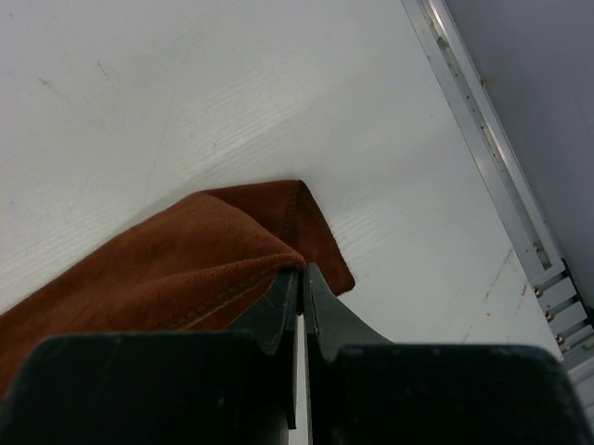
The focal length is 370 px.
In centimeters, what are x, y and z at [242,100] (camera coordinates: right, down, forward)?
(-4.8, -9.9, 28.3)

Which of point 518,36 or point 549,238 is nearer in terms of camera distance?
point 518,36

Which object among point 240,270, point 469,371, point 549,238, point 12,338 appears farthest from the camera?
point 549,238

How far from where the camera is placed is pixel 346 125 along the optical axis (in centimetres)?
29.3

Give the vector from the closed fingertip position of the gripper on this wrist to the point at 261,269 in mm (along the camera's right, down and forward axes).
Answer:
(-17, 0, 11)

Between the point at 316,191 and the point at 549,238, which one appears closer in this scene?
the point at 316,191

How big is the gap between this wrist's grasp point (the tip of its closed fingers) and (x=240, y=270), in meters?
0.032

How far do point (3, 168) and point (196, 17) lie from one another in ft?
0.610

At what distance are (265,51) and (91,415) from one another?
0.955 ft

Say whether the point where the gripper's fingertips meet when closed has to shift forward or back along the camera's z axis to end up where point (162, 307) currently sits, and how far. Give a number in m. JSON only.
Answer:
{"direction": "forward", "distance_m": 0.038}

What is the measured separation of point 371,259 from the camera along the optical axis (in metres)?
0.314

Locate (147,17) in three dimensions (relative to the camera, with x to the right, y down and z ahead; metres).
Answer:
(-0.116, -0.156, 0.266)

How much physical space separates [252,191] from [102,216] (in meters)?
0.121

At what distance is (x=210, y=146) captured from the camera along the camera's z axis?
286mm

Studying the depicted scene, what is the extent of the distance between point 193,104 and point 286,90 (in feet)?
0.237

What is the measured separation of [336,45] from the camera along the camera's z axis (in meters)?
0.282

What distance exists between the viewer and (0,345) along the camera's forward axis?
0.272 meters

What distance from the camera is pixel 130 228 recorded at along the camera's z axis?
286 mm

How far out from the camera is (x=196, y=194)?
0.947 feet

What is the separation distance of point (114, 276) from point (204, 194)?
0.289 feet

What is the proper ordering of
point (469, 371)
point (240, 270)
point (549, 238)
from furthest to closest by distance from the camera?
1. point (549, 238)
2. point (240, 270)
3. point (469, 371)

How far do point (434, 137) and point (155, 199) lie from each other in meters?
0.233

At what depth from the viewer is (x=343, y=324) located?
8.5 cm

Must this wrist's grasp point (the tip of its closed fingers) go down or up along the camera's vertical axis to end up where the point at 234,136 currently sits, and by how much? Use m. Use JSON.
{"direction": "up", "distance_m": 0.090}

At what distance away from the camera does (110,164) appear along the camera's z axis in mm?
281

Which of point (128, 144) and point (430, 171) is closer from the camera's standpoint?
point (128, 144)

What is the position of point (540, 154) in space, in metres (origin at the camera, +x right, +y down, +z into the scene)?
(0.209, -0.066, 0.320)
